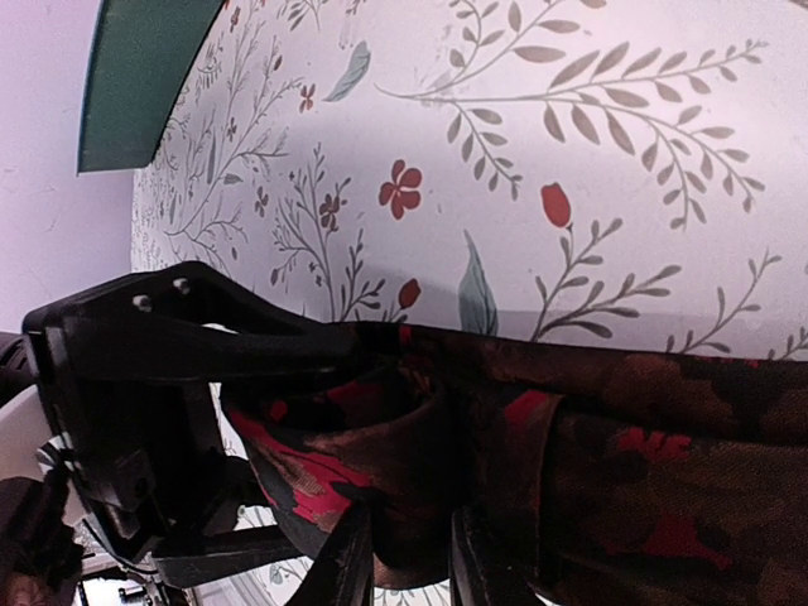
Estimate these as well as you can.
Question: The fabric @ 638,479: how far above or below the gripper axis, as the wrist camera sees it? Report lengths in m.
Answer: 0.033m up relative to the gripper axis.

Question: side-to-side offset of the fabric @ 638,479 from fingertips
Report lengths in m.
Answer: 0.038m right, more or less.

Question: What's the camera depth reading for the fabric @ 638,479? Report lengths in m.
Answer: Roughly 0.062m from the viewpoint.

